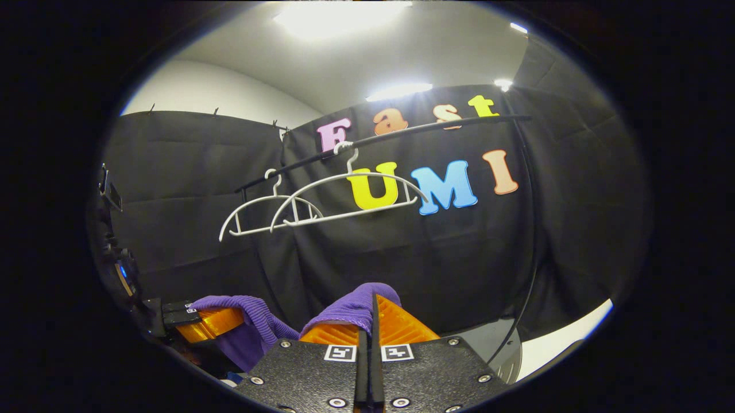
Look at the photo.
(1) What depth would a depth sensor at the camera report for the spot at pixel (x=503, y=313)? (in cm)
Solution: 85.2
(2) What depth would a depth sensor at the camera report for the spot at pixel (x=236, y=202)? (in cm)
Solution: 87.6
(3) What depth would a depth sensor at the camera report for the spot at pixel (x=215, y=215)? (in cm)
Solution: 73.3
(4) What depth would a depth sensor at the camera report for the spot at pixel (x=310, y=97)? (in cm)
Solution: 236.6
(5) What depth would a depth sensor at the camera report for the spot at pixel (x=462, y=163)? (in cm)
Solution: 94.3
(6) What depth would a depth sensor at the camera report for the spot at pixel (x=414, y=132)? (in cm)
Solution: 36.8
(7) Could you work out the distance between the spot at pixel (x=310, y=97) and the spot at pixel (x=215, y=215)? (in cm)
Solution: 270.5
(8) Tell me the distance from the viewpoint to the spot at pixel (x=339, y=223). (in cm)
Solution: 112.9
